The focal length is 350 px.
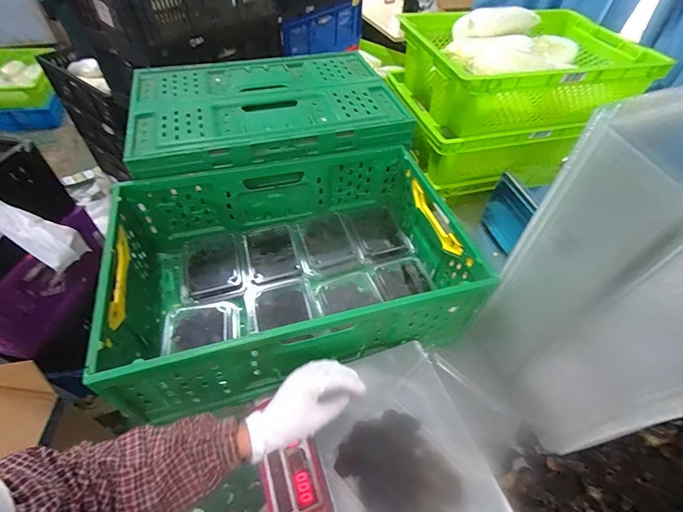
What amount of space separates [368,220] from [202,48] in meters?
0.82

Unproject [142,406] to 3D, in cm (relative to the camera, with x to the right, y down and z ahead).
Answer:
(-30.7, 23.2, 53.4)

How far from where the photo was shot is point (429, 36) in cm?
102.0

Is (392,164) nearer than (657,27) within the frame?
Yes

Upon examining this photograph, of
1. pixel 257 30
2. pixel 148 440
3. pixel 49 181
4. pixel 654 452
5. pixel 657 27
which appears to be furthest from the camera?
pixel 657 27

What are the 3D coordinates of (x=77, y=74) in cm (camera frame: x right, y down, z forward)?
(-105.0, -72.4, 137.6)

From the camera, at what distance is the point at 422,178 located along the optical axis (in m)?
0.72

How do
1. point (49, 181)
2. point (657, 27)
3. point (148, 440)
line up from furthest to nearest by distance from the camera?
1. point (657, 27)
2. point (49, 181)
3. point (148, 440)

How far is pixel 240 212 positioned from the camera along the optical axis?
78.6 centimetres

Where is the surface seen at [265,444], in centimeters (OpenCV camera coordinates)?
(-8.6, 21.5, 39.5)

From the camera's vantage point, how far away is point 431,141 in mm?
880

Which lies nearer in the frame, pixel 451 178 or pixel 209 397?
pixel 209 397

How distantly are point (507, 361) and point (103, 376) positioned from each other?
640mm

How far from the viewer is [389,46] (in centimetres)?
239.9

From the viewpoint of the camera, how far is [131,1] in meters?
0.94

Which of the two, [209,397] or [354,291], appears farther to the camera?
[354,291]

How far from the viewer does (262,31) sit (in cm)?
125.0

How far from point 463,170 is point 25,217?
1.12m

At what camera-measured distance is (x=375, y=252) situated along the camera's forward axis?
80.1cm

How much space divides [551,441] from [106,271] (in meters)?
0.76

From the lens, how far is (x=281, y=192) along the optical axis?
78.7 cm

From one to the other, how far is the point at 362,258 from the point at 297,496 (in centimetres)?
46.6

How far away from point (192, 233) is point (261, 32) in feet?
2.88
